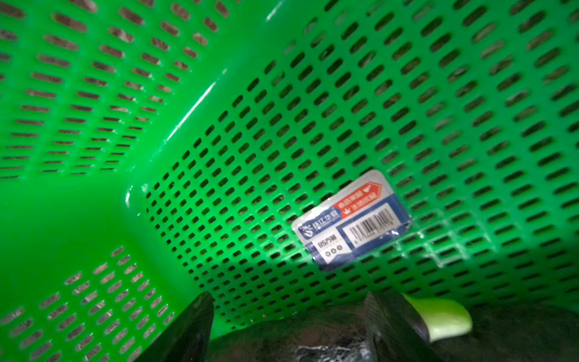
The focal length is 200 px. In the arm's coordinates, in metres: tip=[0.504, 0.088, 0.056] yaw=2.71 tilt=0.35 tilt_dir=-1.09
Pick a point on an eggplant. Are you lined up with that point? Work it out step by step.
Eggplant: pixel (314, 342)
Where the gripper would land: (302, 262)
Error right in the image ≈ 0.012 m
Error up in the image ≈ -0.026 m
Image right, in the arm's axes = (cos(yaw), sin(yaw)) = (cos(2.71), sin(2.71)) = (-0.908, 0.418)
Image up, in the arm's axes = (-sin(yaw), cos(yaw)) = (-0.418, -0.908)
Move = error right · image right + error up · image up = 0.012 · (-0.908, 0.418) + (-0.026) · (-0.418, -0.908) = (0.000, 0.029) m
Goal = tip + move = (0.504, 0.088) + (0.000, 0.029) = (0.504, 0.117) m
Length of the move = √(0.000² + 0.029²) = 0.029 m
Lined up (within 0.02 m)? 0.029 ≥ 0.02, so no
